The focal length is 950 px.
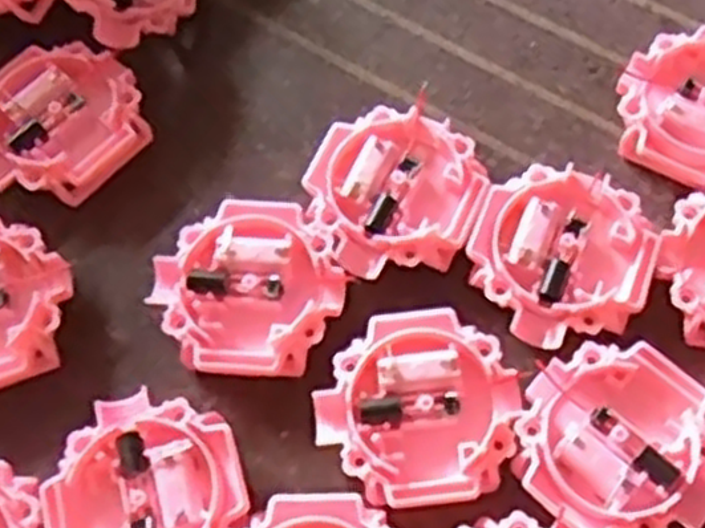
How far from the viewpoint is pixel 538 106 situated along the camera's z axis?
0.31 metres

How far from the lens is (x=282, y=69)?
1.052ft

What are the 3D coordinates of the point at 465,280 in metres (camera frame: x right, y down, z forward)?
(0.034, 0.005, 0.281)

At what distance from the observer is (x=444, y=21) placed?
32.3cm

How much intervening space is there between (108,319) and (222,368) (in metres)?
0.04

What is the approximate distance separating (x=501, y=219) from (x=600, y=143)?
0.05 m

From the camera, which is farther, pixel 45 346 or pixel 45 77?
pixel 45 77

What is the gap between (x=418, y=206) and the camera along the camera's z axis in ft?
0.94

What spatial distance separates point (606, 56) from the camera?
0.31 m

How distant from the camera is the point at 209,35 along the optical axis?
0.33 m

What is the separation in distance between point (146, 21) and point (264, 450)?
145 mm

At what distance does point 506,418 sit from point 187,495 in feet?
0.29

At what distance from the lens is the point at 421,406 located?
0.26 metres

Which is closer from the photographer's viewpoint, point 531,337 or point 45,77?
point 531,337

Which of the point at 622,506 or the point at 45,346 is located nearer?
the point at 622,506

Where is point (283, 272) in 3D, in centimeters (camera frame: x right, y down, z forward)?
(-2.0, 0.2, 27.8)

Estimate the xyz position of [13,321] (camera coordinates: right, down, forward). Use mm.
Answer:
(-98, 17, 282)

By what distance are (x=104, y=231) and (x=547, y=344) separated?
0.14 meters

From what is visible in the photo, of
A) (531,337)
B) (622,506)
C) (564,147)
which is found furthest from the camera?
(564,147)

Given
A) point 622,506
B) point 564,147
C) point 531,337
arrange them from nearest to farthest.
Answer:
point 622,506 → point 531,337 → point 564,147

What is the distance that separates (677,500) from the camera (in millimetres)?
243

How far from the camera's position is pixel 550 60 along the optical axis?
12.34 inches

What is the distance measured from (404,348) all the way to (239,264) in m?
0.06
